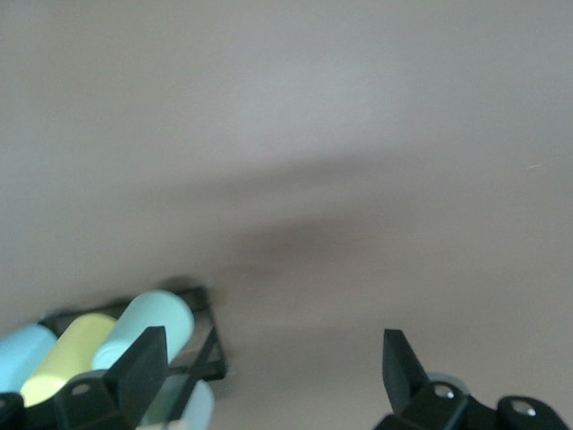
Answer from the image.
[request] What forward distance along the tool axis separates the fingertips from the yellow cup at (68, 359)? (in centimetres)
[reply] 16.8 cm
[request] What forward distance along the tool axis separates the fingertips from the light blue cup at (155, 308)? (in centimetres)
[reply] 20.1 cm
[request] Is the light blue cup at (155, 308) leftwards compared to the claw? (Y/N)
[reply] Y
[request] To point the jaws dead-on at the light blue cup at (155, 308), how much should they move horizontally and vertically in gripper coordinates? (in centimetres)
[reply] left: 13.7 cm and down: 7.1 cm
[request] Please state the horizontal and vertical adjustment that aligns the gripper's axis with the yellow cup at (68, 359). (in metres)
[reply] left: 0.206 m and down: 0.106 m
